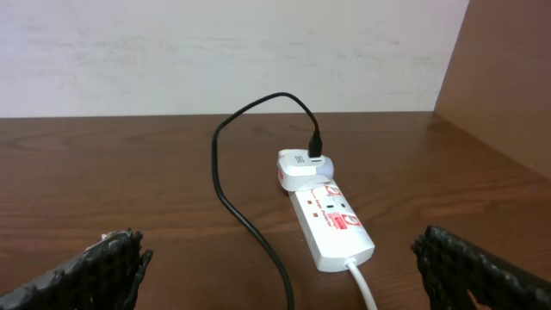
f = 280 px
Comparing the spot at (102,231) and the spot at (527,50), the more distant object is the spot at (527,50).
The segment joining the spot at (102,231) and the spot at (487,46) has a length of 75cm.
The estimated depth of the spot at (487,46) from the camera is 57cm.
